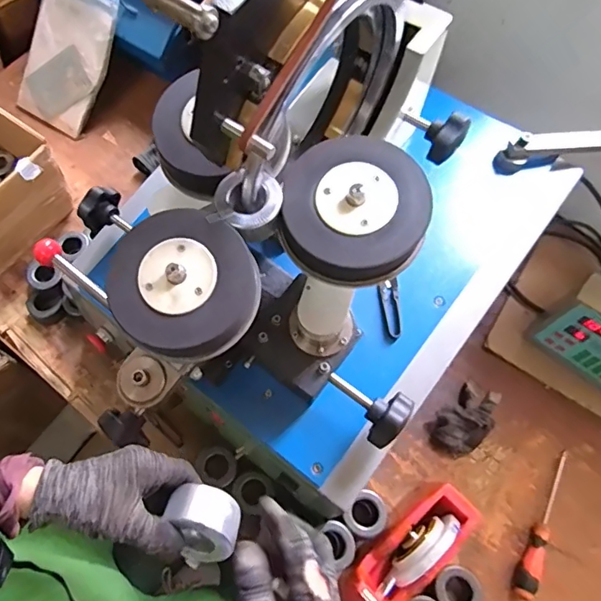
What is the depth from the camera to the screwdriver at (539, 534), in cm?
71.3
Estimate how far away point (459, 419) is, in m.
0.73
